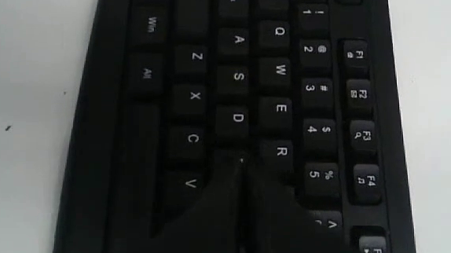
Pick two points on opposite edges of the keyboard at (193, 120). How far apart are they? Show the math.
Real size ≈ 14.6 cm
Endpoints: (73, 128), (398, 108)
Size in the image = √((398 − 73)² + (128 − 108)²) = 326 px
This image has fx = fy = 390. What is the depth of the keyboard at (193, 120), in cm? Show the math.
Distance = focal length × real size / size in the image = 390 × 14.6 / 326 = 17.5 cm
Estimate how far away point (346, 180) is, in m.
0.166
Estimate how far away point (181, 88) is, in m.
0.171
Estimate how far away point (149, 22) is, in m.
0.180
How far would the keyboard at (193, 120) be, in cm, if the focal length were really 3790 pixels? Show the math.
Distance = focal length × real size / size in the image = 3790 × 14.6 / 326 = 169.7 cm
